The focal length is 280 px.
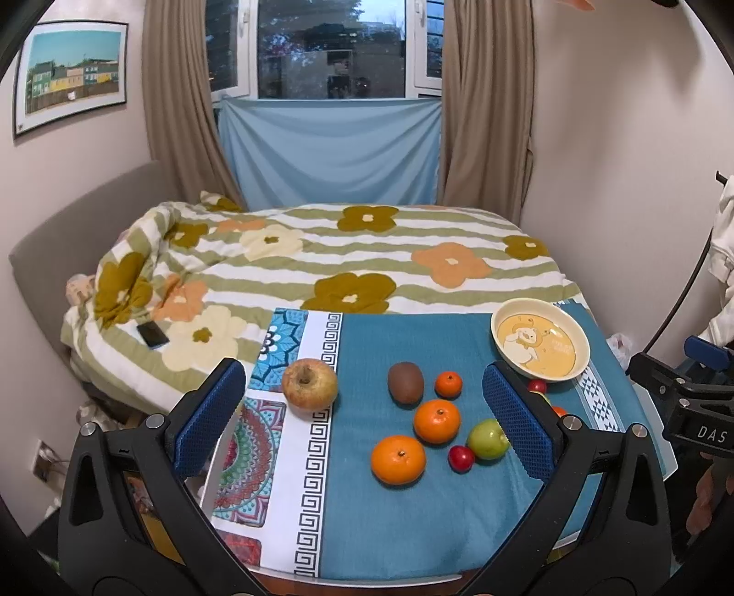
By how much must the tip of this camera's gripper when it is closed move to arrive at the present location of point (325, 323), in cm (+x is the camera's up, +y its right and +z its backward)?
(-4.0, -6.9, -35.8)

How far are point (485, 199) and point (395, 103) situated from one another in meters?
0.778

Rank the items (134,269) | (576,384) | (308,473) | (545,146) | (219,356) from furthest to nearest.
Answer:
(545,146) → (134,269) → (219,356) → (576,384) → (308,473)

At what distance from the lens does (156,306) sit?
0.769 meters

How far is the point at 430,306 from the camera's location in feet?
2.692

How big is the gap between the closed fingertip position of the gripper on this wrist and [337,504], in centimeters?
24.3

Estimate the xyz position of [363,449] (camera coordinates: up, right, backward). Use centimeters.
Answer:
(-20.8, -0.2, -30.2)

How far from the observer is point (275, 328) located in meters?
0.474

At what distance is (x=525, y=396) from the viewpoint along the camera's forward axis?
0.081 m

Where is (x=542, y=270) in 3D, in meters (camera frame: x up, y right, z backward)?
(0.039, 0.672, -0.914)

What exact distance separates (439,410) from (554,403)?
205 mm

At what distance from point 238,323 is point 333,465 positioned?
574mm

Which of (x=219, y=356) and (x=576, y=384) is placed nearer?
(x=576, y=384)

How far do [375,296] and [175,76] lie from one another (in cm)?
163.1

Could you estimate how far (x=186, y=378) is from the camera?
22.03 inches

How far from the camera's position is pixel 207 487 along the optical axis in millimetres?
211

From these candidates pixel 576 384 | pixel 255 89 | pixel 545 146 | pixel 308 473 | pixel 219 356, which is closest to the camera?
pixel 308 473

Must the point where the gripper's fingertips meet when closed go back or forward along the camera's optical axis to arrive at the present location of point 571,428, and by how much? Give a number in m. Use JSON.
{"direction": "back", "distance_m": 0.072}

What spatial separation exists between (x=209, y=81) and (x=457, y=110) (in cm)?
144.0

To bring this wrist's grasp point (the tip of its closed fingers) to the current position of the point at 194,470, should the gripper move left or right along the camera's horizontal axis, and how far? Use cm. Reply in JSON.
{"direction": "left", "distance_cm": 5.3}

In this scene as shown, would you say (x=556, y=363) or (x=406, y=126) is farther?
(x=406, y=126)

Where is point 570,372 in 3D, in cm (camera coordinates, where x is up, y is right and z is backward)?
(-15.3, 34.4, -36.0)

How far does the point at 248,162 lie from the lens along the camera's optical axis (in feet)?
4.878

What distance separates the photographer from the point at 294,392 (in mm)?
315

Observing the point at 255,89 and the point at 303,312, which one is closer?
the point at 303,312

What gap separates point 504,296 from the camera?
0.838m

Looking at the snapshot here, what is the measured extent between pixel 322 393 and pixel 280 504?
0.152m
